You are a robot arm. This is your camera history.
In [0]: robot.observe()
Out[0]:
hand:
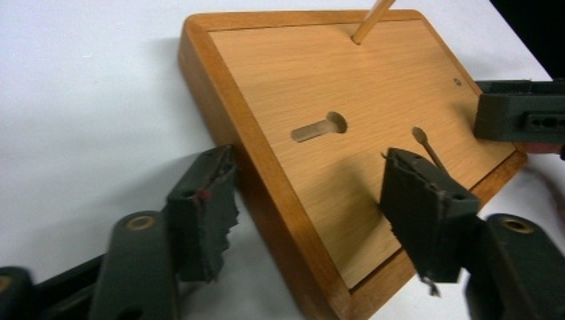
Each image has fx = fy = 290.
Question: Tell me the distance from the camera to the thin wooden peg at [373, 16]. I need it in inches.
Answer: 5.4

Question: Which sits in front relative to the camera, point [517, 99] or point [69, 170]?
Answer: point [69, 170]

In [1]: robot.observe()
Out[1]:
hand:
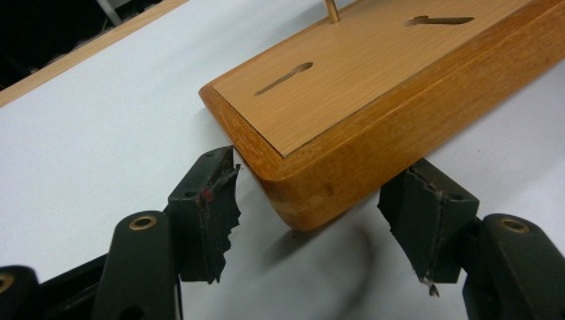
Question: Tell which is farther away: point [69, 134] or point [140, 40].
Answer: point [140, 40]

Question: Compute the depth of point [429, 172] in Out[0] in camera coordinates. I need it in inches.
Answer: 3.1

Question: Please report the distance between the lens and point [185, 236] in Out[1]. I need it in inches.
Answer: 2.8

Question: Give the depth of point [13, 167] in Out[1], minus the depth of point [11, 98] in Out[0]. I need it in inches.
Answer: 4.3

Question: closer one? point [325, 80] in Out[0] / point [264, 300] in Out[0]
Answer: point [264, 300] in Out[0]

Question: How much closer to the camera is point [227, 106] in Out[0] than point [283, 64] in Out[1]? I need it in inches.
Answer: 1.9

